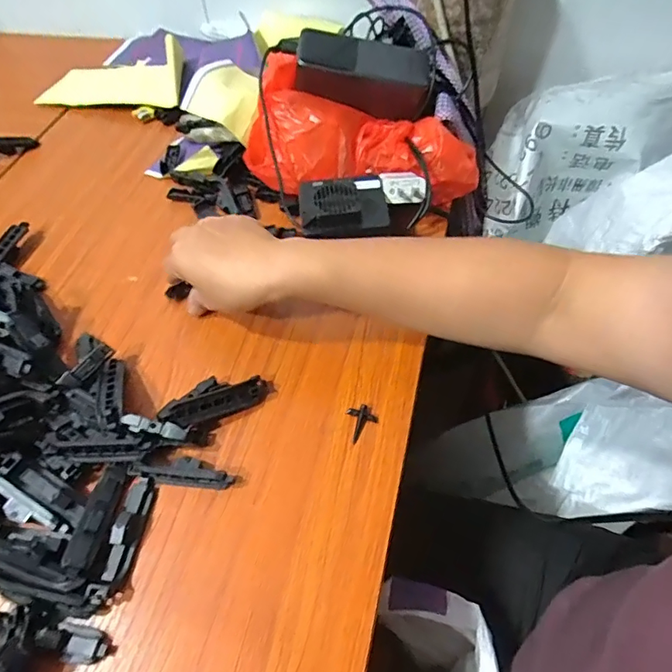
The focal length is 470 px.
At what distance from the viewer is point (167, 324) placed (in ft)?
1.34

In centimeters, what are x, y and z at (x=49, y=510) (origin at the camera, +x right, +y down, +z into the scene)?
(-18.6, 11.4, 31.0)

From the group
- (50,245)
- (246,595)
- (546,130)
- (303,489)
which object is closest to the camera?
(246,595)

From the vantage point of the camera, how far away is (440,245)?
31.8 cm

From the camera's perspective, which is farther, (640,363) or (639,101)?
(639,101)

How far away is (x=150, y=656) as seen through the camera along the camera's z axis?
0.904 ft

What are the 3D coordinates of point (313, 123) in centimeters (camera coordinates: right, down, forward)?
(-2.2, -20.1, 44.9)

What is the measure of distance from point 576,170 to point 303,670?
61.8 cm

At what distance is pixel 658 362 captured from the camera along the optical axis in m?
0.25

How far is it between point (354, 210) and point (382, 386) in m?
0.15

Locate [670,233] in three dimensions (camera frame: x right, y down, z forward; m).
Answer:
(0.264, -0.081, 0.374)

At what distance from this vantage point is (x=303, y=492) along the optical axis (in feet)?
1.06

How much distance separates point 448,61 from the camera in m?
0.50

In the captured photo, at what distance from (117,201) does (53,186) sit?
0.09 metres

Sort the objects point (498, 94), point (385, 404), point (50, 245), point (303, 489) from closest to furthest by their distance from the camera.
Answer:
point (303, 489), point (385, 404), point (50, 245), point (498, 94)

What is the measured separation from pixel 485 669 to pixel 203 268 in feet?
1.22

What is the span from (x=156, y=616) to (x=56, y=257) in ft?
1.14

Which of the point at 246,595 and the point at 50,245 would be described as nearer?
the point at 246,595

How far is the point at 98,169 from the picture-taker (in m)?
0.55

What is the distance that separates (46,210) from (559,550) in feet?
2.03

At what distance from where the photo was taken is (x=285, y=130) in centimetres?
45.5

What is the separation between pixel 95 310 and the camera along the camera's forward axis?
425 millimetres

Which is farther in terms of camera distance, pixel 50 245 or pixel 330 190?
pixel 50 245
